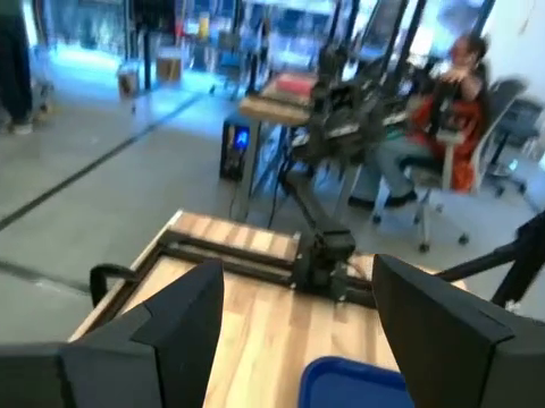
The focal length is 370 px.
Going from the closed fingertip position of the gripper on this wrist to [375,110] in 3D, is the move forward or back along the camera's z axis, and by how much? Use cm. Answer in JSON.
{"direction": "forward", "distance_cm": 42.1}

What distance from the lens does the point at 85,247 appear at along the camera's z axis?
2037mm

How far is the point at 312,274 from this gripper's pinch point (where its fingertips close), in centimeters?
70.4

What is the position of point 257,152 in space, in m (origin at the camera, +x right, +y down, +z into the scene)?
(-0.099, -0.326, 2.329)

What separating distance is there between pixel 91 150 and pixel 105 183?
0.60 m

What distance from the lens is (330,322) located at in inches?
29.38

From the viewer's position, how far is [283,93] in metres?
2.20

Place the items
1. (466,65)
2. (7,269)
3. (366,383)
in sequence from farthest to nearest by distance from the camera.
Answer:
(466,65), (7,269), (366,383)

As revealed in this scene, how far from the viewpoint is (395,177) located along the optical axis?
7.888 feet

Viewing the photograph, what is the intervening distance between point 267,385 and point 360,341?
0.21 m

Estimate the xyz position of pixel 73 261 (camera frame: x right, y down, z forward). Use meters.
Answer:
(-1.071, 0.308, 1.935)

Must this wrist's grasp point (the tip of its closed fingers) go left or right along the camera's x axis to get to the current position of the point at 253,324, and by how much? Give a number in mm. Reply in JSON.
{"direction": "left", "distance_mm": 44}

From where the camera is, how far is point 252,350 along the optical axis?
2.174 ft

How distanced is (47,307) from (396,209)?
7.482ft

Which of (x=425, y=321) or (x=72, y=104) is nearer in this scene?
(x=425, y=321)

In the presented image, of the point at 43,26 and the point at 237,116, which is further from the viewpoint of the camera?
the point at 43,26

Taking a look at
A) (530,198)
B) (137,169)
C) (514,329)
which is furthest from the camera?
(530,198)

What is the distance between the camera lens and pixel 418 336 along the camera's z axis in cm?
8.1

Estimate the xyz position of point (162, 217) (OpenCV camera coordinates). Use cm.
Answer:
(-72.1, 8.6, 239.8)

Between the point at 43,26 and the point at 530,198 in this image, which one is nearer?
the point at 530,198

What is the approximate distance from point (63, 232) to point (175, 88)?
10.356ft

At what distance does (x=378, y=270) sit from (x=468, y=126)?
2.43 m

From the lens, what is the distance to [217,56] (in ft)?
14.13

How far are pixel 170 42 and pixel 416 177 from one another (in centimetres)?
331.0

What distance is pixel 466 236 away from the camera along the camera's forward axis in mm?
2739

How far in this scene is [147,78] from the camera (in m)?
4.50

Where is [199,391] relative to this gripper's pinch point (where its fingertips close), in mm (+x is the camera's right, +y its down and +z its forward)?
(-24, 21, -29)
